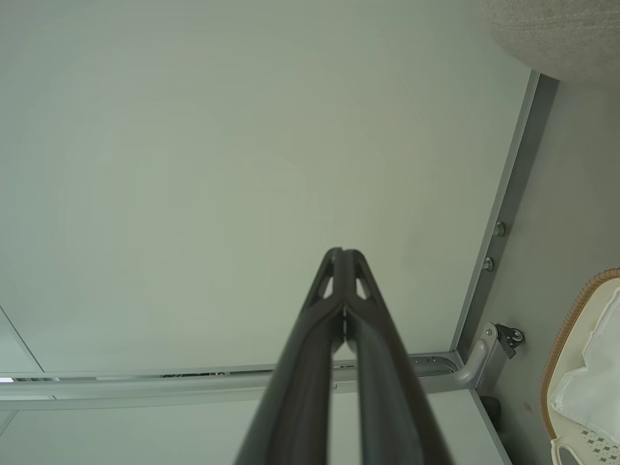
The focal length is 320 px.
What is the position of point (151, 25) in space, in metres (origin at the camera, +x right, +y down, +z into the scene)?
(-0.250, -0.327, 0.506)

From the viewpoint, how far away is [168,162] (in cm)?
61.1

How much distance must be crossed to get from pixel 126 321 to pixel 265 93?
25.17 inches

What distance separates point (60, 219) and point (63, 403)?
480 millimetres

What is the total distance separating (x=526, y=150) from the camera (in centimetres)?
64.5

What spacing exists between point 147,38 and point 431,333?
3.003ft

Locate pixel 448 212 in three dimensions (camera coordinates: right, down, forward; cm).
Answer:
(30.7, -4.3, 68.0)

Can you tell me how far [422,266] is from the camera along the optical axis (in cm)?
75.0

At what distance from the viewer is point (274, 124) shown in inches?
23.12

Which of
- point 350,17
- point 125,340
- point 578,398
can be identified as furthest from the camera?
point 125,340

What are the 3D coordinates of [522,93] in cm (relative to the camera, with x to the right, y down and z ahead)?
(39.8, -26.0, 55.6)

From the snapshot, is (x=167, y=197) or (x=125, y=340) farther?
(x=125, y=340)

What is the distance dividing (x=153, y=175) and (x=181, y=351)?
48.9 cm

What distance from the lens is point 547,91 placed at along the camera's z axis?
57.9 centimetres

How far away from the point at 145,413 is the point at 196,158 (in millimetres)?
617

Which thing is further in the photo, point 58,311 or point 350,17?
point 58,311

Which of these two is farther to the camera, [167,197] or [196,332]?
[196,332]

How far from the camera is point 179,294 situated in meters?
0.763

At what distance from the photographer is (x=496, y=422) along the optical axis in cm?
78.4

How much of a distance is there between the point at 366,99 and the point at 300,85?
0.120 m

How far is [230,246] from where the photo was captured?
70.4 cm

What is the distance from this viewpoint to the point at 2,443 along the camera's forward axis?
711mm

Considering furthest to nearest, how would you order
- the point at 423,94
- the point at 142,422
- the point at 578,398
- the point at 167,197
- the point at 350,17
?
1. the point at 142,422
2. the point at 167,197
3. the point at 423,94
4. the point at 350,17
5. the point at 578,398
